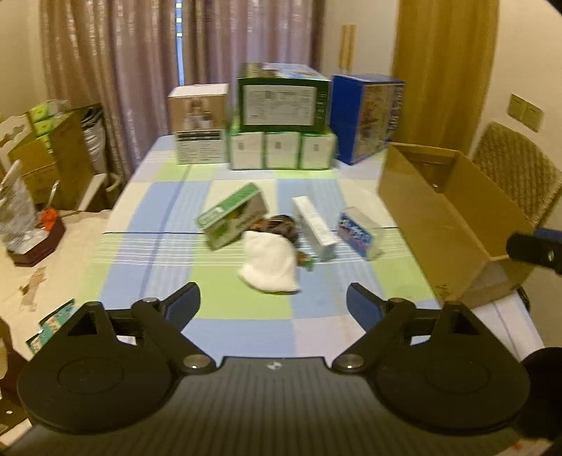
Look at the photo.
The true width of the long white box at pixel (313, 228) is 4.3 centimetres.
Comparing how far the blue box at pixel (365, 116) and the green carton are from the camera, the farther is the blue box.
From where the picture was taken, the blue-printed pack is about 41.8 centimetres away.
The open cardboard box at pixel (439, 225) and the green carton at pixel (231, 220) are 33.1 centimetres apart.
